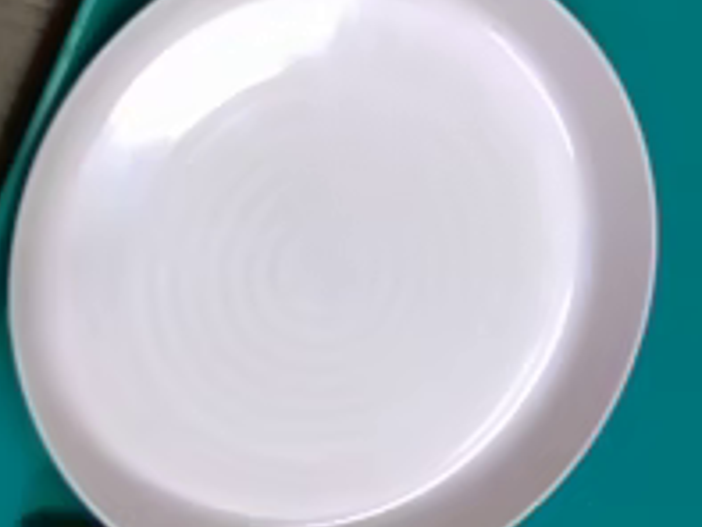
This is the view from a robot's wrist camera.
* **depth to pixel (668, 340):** 0.394 metres.
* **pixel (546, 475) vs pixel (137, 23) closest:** Pixel (137, 23).
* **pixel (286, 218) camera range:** 0.329 metres.
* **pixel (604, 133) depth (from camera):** 0.356 metres.
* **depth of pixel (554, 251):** 0.366 metres.
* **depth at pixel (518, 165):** 0.355 metres.
